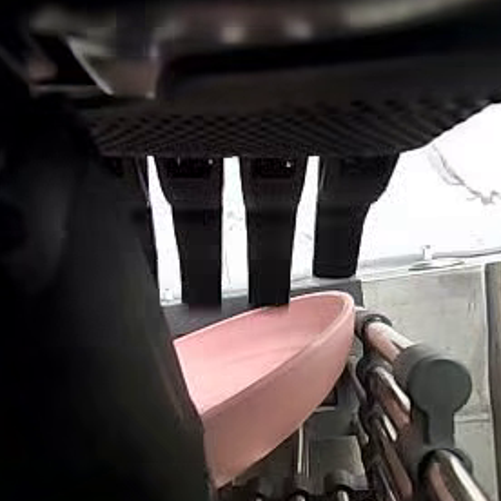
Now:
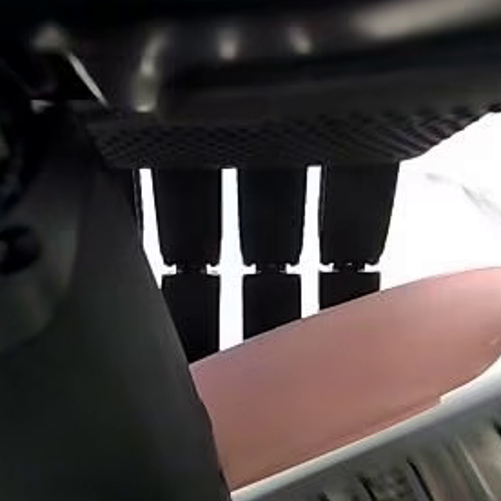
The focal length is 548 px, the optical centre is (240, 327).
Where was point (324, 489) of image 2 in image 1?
hidden
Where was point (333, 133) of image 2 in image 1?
on the gripper
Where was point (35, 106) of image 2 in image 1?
on the gripper
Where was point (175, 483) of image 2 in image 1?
on the gripper
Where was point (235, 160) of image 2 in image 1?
on the gripper
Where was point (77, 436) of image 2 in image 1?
on the gripper
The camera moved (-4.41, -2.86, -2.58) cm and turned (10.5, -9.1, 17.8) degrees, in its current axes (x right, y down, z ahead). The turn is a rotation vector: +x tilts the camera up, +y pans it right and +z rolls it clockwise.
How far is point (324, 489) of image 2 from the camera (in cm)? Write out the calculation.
In image 1: hidden, so can't triangulate
Depth ≈ 30.0 cm
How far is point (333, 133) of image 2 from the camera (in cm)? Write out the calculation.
In image 1: it moves with the camera, so can't triangulate
Depth ≈ 7.1 cm
